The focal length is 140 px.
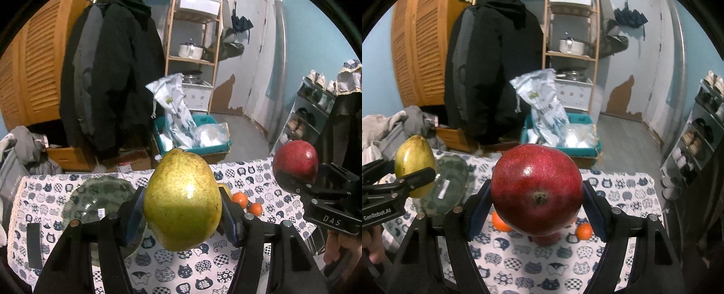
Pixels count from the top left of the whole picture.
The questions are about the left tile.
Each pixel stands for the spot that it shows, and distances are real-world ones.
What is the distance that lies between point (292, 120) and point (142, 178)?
1.314 meters

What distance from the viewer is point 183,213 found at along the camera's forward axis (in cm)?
7.7

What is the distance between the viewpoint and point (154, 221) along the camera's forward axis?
0.081m

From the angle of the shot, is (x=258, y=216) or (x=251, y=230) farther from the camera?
(x=258, y=216)

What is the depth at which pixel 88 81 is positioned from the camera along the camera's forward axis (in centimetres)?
40.3

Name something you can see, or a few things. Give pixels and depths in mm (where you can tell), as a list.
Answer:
- shoe rack (312, 113)
- teal bin (192, 138): 657 mm
- dark flat strip (34, 244)
- glass plate (95, 201)
- large green-yellow pear (182, 199): 78 mm
- cat-print tablecloth (226, 267): 235 mm

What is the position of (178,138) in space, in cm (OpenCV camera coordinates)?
(-0.5, -6.2, 63.1)

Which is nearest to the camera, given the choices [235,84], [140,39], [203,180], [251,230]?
[251,230]

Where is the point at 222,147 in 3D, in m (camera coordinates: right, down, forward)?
(0.201, -0.026, 0.640)

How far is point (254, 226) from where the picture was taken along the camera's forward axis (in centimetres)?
6.4

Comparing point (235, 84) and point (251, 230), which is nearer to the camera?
point (251, 230)

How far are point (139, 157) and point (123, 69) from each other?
0.501 metres

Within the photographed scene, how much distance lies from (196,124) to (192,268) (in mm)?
721

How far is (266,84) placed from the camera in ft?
4.586

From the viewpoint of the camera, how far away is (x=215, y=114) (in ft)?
5.902

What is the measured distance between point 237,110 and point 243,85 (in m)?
0.407

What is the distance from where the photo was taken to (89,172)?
0.811 m

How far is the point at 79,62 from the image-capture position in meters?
0.348
